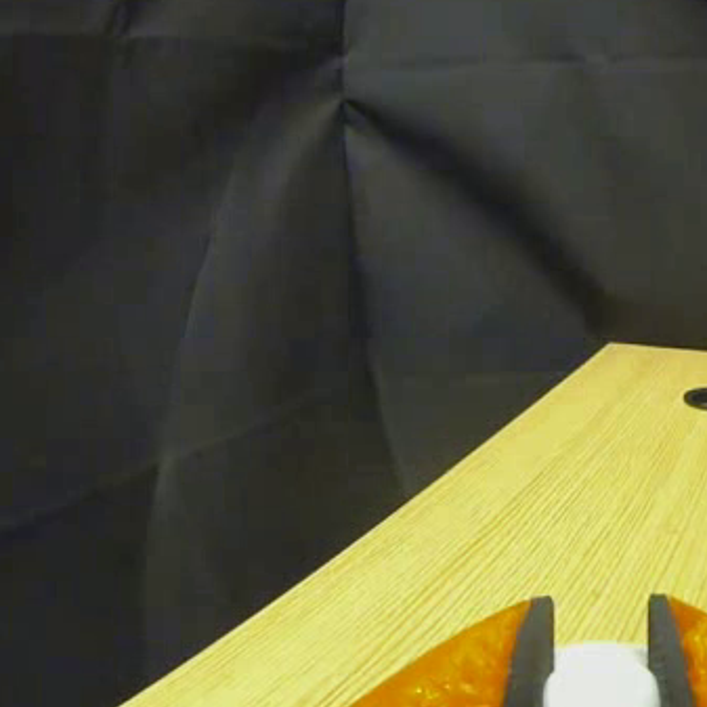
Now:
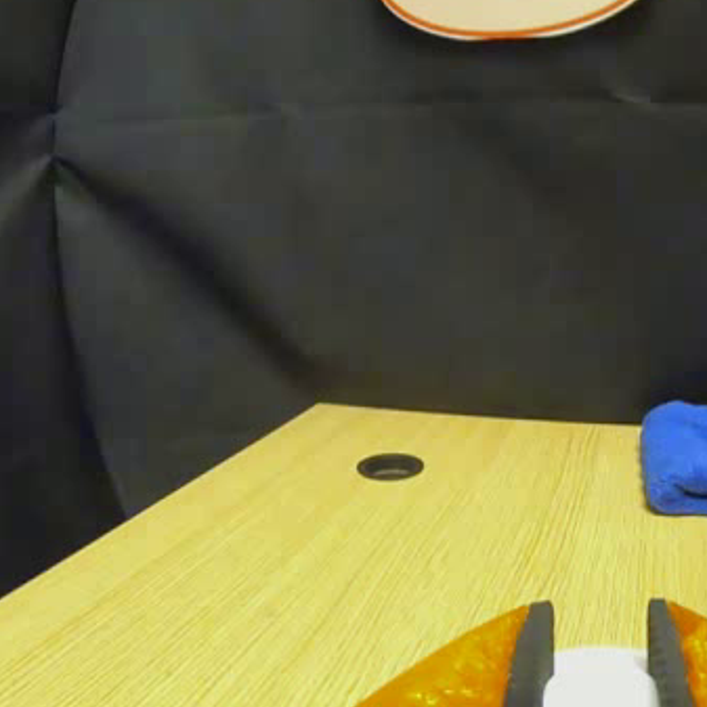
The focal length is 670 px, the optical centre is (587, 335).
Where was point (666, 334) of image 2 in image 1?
out of view
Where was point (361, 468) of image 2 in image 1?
[688, 400]
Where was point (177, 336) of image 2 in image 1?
[476, 276]
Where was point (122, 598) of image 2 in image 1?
[508, 523]
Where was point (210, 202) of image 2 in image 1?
[520, 146]
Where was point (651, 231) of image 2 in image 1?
out of view
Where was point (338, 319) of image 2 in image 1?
[649, 262]
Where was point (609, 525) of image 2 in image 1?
out of view
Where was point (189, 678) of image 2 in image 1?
[619, 594]
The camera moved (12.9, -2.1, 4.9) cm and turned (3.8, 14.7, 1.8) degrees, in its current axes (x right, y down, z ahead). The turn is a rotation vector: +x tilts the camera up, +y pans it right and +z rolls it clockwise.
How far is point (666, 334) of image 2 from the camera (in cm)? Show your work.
In image 1: out of view, so can't triangulate
Depth ≈ 60.5 cm
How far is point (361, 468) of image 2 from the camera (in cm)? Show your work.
In image 1: (688, 400)
Lens distortion: too large to triangulate
Depth ≈ 51.4 cm
